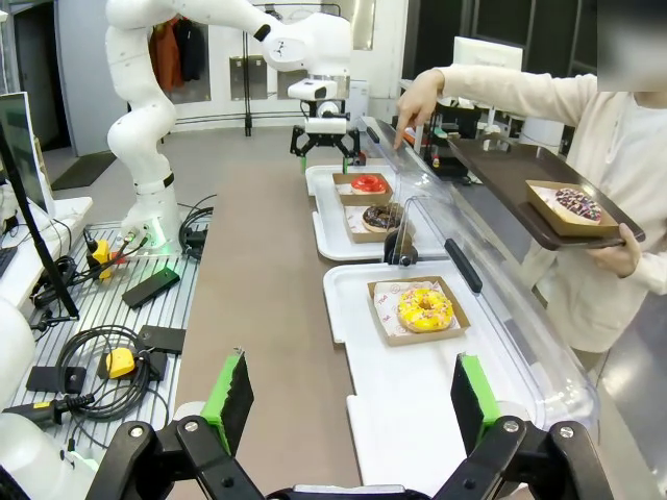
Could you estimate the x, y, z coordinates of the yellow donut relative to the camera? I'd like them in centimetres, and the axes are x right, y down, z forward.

(14.7, 8.3, 60.4)

